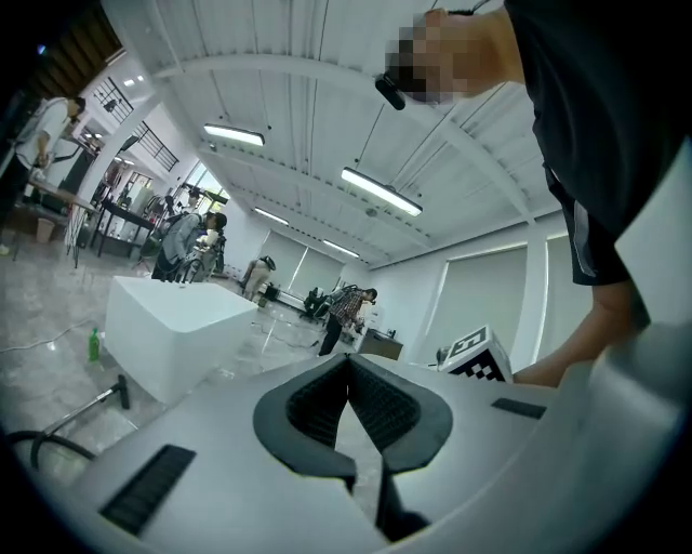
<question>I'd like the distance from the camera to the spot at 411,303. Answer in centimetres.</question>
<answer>327.7 centimetres.</answer>
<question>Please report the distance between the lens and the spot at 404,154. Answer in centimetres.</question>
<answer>162.0 centimetres.</answer>
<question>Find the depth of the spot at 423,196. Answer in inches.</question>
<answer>84.5 inches.</answer>
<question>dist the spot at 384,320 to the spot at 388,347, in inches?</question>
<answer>44.3 inches.</answer>
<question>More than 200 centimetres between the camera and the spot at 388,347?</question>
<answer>Yes.</answer>
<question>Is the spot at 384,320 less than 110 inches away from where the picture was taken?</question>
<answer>No.</answer>
